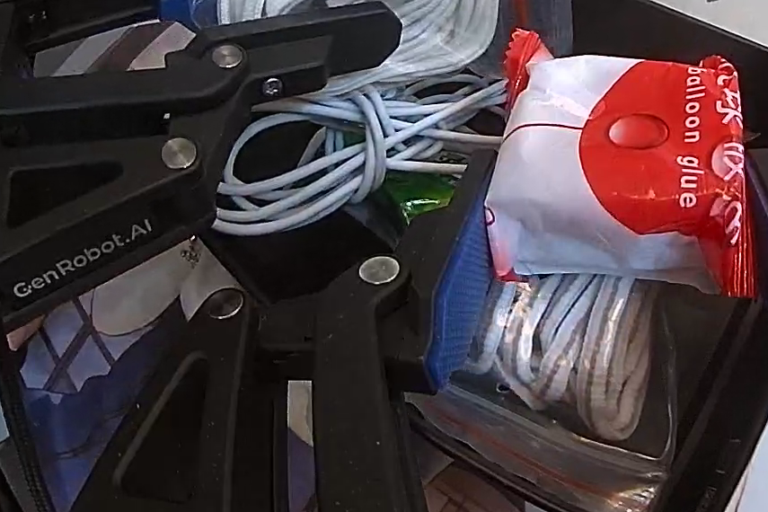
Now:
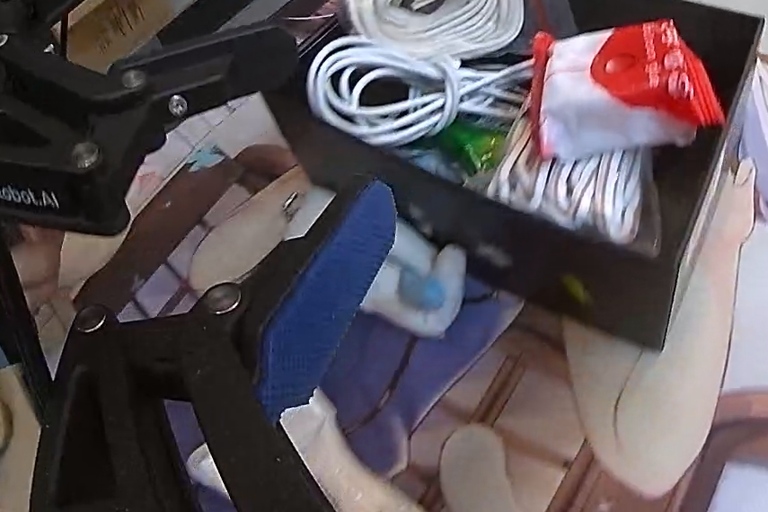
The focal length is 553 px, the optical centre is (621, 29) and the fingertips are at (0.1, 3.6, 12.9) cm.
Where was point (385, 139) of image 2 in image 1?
[276, 225]
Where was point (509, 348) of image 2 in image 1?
[450, 492]
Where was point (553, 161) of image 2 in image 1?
[515, 291]
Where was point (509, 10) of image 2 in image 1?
[477, 9]
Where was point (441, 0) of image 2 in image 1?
[372, 0]
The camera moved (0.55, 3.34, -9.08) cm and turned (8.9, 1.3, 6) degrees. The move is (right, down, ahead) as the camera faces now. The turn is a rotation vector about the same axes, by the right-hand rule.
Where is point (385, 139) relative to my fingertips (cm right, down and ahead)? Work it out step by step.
Same point in image 1: (276, 225)
Lens distortion: too large to triangulate
Estimated depth ≈ 19.3 cm
Right of the camera ≈ -9.0 cm
Down from the camera ≈ 4.2 cm
Offset = (right, down, depth) - fingertips = (-9.0, 4.2, 19.3) - (0.1, 3.6, 12.9) = (-9.1, 0.6, 6.4) cm
Between the fingers? no
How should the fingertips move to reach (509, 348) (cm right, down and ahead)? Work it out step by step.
Same point in image 1: (450, 492)
Lens distortion: too large to triangulate
Estimated depth ≈ 18.0 cm
Right of the camera ≈ -4.2 cm
Down from the camera ≈ 12.0 cm
Offset = (right, down, depth) - fingertips = (-4.2, 12.0, 18.0) - (0.1, 3.6, 12.9) = (-4.3, 8.4, 5.1) cm
Between the fingers? no
